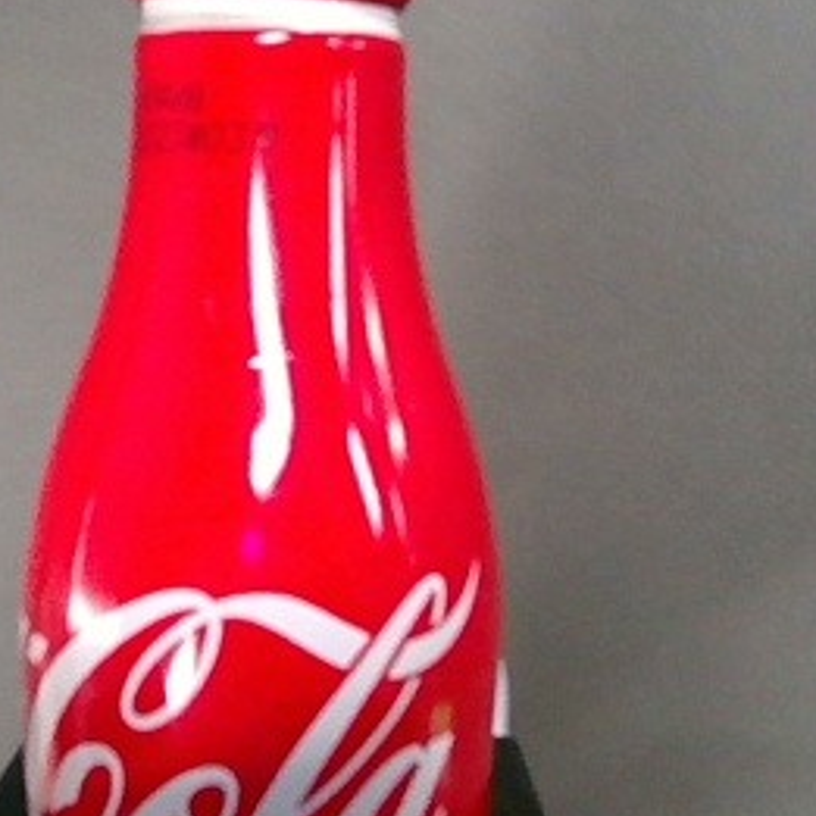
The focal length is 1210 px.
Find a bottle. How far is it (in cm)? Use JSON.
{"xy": [264, 554], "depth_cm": 10.7}
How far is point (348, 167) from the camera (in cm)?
11.1
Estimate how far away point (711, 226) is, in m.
0.21
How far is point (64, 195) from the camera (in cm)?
21.5
